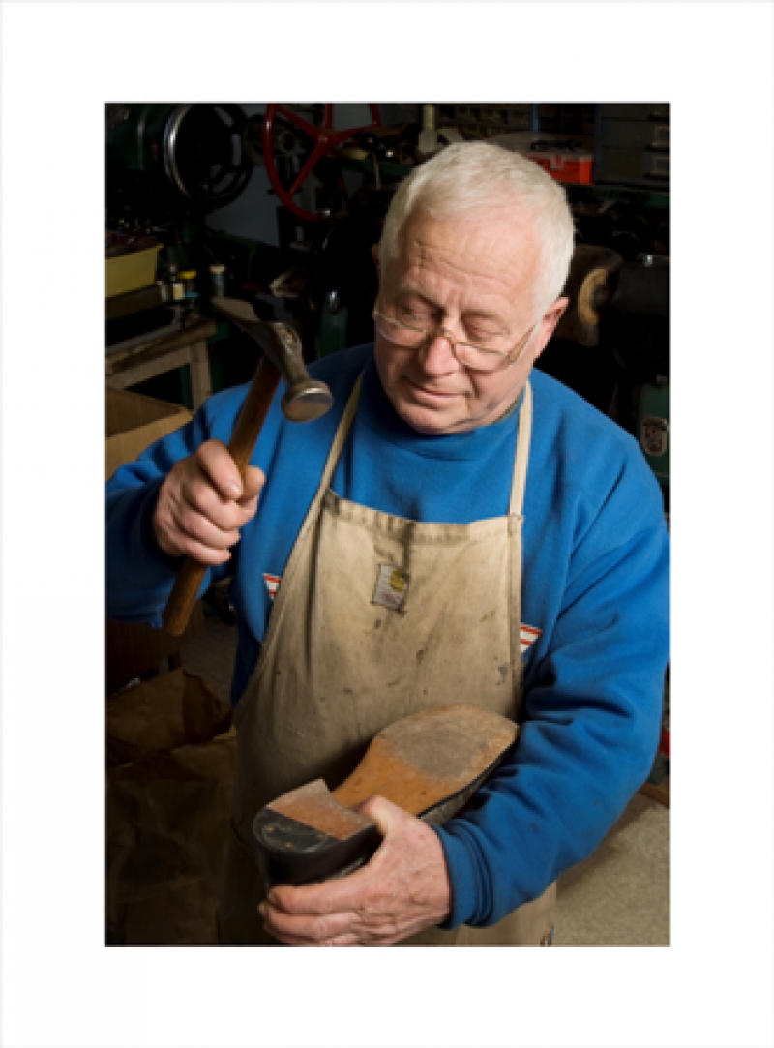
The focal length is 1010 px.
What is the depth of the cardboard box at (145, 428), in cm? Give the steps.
Opposite edges: (108, 386), (108, 479)
Real span ≈ 20.9 cm
Span in pixels = 479 − 386 = 93 px
Distance from the camera = focal length × real span ÷ span in pixels = 1010 × 20.9 ÷ 93 = 227.0 cm
